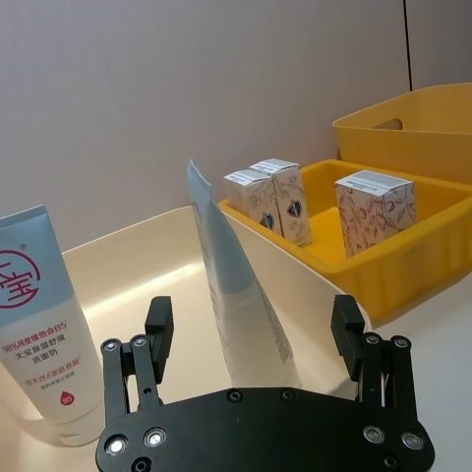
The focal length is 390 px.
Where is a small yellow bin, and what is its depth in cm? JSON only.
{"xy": [396, 270], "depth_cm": 31.6}
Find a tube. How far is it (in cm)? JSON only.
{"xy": [1, 269], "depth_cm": 24.7}
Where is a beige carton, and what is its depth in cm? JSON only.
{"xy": [375, 202], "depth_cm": 31.5}
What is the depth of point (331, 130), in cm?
54.3
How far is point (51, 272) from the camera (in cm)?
25.9
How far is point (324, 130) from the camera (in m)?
0.54
